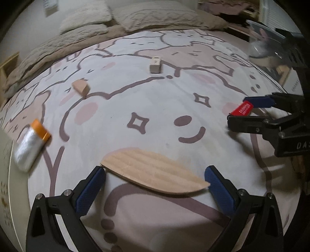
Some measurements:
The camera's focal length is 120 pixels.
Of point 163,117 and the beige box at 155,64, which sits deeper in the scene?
the beige box at 155,64

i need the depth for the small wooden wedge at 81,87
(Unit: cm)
19.2 centimetres

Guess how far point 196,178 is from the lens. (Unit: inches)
3.7 inches

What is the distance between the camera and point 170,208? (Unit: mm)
88 millimetres

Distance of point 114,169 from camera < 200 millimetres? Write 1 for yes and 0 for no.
1

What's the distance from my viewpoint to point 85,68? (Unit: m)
0.275 metres

